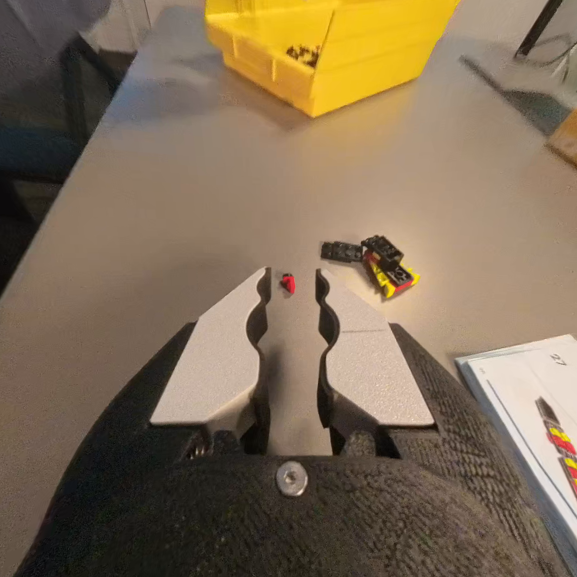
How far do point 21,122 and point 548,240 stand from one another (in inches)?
86.66

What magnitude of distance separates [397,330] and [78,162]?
31.8 cm

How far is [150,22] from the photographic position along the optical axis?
6.983 feet

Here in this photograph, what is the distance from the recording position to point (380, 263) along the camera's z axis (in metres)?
0.203

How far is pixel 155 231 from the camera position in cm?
21.8

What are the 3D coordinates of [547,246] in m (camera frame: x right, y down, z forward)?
(0.249, -0.040, 0.249)

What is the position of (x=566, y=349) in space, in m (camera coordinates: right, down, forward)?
(0.202, 0.045, 0.187)

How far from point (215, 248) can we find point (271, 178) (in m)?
0.105

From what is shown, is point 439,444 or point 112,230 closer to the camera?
point 439,444

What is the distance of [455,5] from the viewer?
374 millimetres

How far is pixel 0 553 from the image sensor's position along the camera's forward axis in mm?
111

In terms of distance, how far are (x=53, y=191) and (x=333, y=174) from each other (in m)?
0.397

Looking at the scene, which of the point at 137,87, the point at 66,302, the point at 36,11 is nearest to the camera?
the point at 66,302

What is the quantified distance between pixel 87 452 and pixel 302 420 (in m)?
0.112

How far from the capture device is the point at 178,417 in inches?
2.55

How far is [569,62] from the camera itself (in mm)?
2359

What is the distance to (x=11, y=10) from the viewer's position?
239 mm

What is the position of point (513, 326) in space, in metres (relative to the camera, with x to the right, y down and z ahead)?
(0.170, 0.029, 0.195)

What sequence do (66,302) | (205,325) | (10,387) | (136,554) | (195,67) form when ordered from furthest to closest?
(195,67) → (66,302) → (10,387) → (205,325) → (136,554)

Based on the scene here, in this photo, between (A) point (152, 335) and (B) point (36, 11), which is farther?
(B) point (36, 11)

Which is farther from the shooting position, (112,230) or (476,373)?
(112,230)

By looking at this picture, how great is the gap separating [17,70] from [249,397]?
0.397 metres

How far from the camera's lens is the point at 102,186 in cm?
24.2
